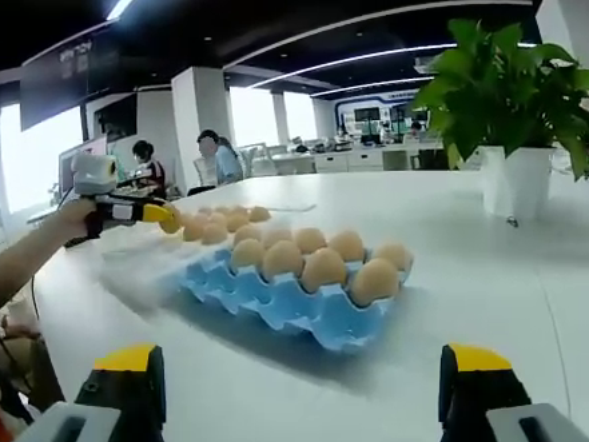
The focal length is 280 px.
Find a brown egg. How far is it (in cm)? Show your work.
Pixel: (322, 267)
Edges: (303, 274), (343, 262)
Size in the image = sqrt((343 - 303)**2 + (274 - 262)**2) = 42 px
Physical size ~ 3.7 cm
Depth = focal length * physical size / size in the image = 280 * 3.7 / 42 = 24.7 cm
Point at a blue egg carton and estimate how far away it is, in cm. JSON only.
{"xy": [341, 325], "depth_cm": 20.5}
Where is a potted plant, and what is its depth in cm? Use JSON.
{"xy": [504, 98], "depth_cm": 31.7}
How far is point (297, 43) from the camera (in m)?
3.885
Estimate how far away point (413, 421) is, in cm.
12.3
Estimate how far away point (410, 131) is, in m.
4.996
